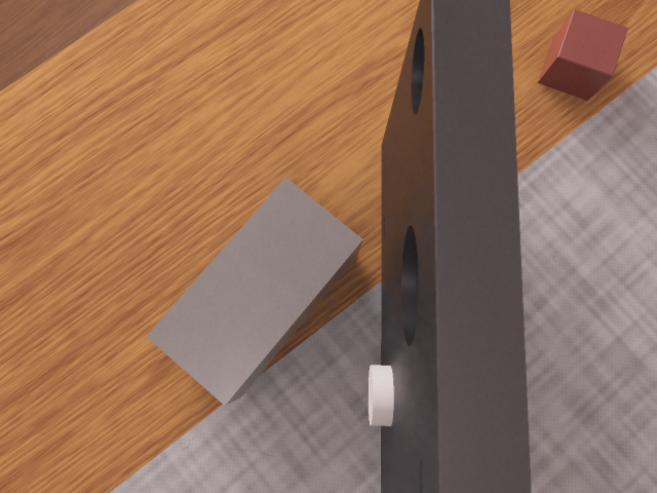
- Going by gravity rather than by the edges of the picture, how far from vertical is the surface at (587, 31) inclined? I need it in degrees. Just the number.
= 90
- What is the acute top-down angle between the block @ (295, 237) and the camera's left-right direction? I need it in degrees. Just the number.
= 50
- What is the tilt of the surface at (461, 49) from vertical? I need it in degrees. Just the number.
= 90
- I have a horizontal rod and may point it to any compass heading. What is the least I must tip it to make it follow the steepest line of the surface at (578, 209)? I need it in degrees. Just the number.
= 0
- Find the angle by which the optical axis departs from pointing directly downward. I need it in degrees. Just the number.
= 11
